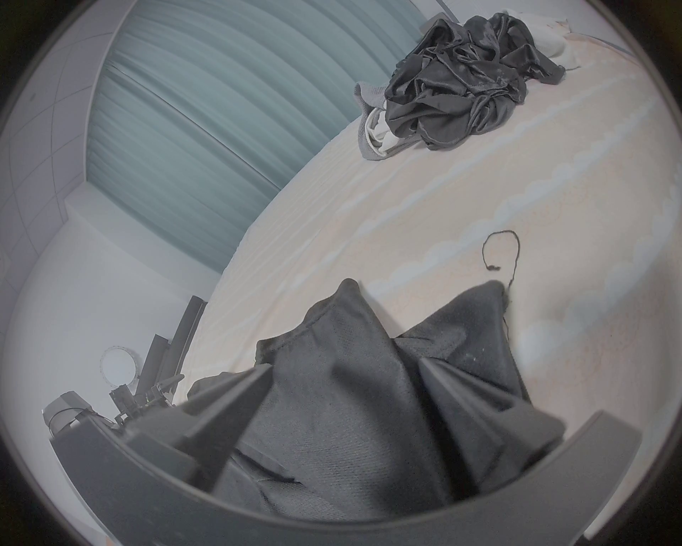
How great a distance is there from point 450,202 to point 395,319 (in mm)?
105

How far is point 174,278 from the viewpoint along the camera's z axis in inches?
72.83

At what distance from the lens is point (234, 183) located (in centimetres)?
142.5

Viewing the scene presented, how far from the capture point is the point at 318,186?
1.498 ft

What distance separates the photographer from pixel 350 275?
17.4 centimetres

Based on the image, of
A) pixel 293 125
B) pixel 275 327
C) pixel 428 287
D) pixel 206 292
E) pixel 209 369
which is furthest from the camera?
pixel 206 292

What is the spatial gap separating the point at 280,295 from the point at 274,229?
378 millimetres

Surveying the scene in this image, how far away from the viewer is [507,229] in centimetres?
9.0

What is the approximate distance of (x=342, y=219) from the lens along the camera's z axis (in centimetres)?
24.6

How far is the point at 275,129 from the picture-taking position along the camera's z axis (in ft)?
3.68

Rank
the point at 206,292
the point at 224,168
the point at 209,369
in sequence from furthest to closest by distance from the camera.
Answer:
the point at 206,292, the point at 224,168, the point at 209,369

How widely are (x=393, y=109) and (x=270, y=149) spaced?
1.47 metres

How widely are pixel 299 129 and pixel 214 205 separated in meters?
1.15

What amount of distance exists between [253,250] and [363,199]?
0.56m

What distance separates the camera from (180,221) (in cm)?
165.5

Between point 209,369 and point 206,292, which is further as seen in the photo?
point 206,292

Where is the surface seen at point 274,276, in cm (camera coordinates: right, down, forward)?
(-12.1, 0.7, 32.5)

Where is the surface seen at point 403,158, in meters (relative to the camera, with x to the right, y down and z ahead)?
(0.087, -0.159, 0.223)

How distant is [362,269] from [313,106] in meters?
1.45

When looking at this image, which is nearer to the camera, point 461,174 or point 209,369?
point 461,174

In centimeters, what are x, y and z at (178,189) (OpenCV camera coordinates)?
(-164.6, -84.3, 138.5)

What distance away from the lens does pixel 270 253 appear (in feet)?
1.44

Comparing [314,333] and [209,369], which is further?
[209,369]
